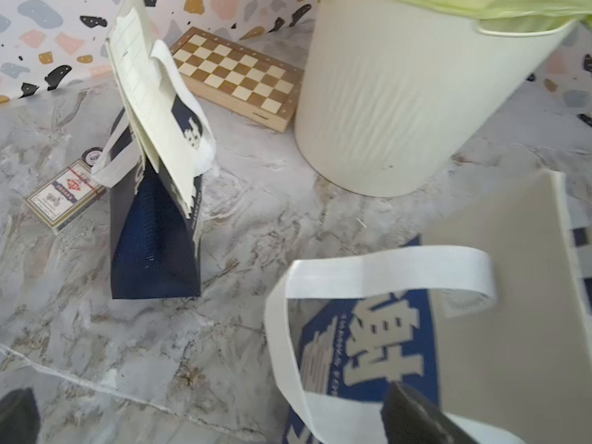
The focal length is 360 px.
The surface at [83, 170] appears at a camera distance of 42.8 centimeters.
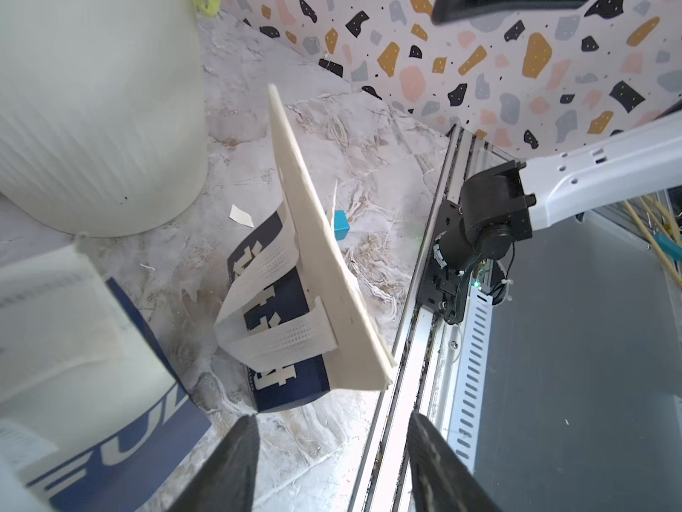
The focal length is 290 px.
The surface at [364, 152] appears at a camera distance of 51.4 centimeters.
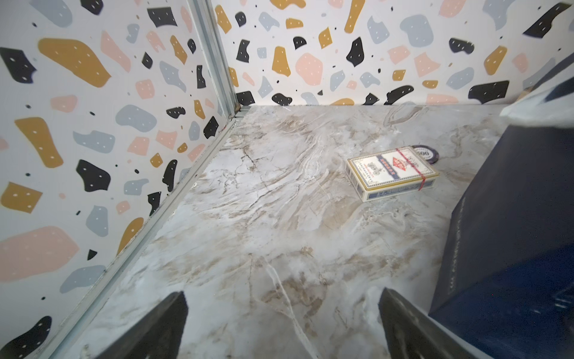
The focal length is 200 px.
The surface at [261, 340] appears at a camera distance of 16.2 centimeters.
